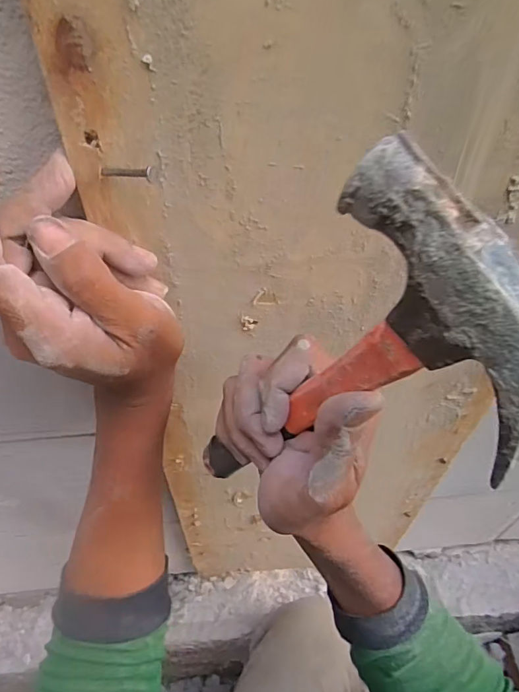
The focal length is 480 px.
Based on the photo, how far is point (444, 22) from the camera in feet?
0.695

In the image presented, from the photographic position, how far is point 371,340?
186 millimetres

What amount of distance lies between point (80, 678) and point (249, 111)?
362 mm

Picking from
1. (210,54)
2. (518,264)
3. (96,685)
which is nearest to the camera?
(518,264)

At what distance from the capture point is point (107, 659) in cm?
31.3

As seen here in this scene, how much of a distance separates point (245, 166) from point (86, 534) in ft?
0.840

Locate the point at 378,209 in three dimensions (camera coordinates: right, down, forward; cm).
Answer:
(3.6, -4.1, 15.1)

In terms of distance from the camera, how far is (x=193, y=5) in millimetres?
198

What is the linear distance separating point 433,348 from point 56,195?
0.615 ft

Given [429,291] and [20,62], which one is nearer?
[429,291]

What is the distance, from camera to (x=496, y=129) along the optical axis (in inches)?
9.64

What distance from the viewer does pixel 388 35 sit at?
0.213 metres

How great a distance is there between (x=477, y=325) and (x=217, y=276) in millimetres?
177

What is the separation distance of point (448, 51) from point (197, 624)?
705mm

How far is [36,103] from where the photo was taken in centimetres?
22.7

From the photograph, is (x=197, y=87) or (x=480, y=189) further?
(x=480, y=189)

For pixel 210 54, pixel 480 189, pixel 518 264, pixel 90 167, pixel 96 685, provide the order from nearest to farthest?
pixel 518 264, pixel 210 54, pixel 90 167, pixel 480 189, pixel 96 685

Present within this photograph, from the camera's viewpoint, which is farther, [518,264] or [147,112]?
[147,112]

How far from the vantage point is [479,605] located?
0.677m

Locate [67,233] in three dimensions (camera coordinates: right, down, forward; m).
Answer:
(-0.091, -0.052, 0.227)

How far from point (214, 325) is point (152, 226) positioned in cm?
8.5

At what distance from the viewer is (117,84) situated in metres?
0.215

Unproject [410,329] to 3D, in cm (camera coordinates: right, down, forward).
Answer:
(5.2, -0.5, 16.7)
